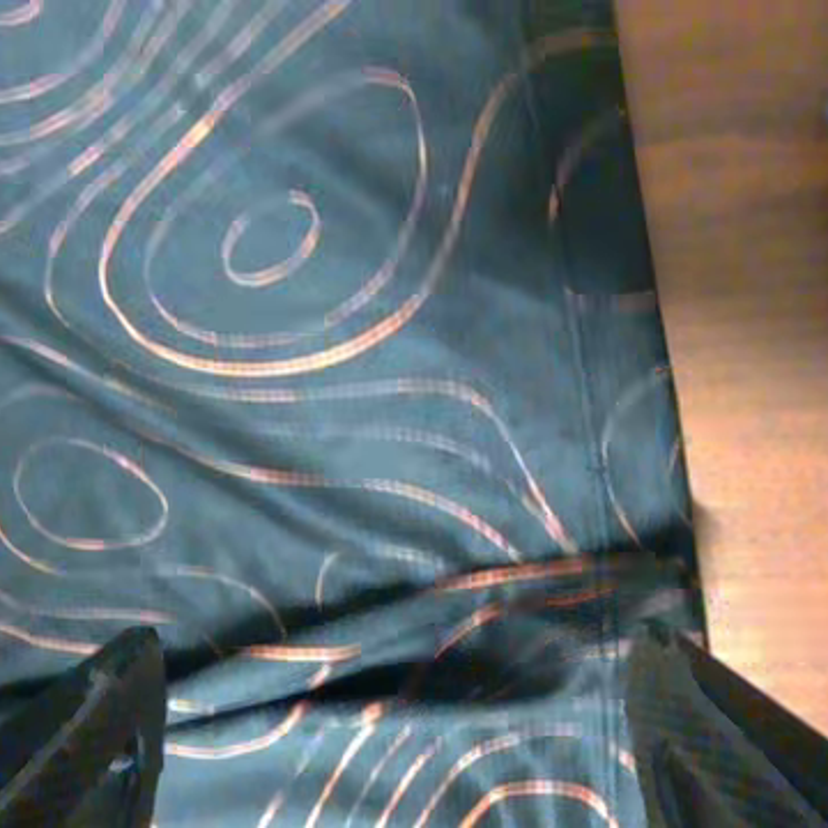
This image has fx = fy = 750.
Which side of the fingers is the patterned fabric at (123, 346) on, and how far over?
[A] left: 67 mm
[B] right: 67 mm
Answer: A
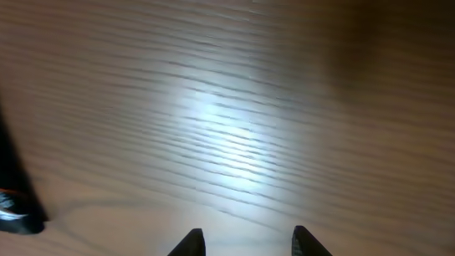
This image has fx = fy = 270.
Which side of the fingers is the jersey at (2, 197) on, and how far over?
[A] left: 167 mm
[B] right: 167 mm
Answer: A
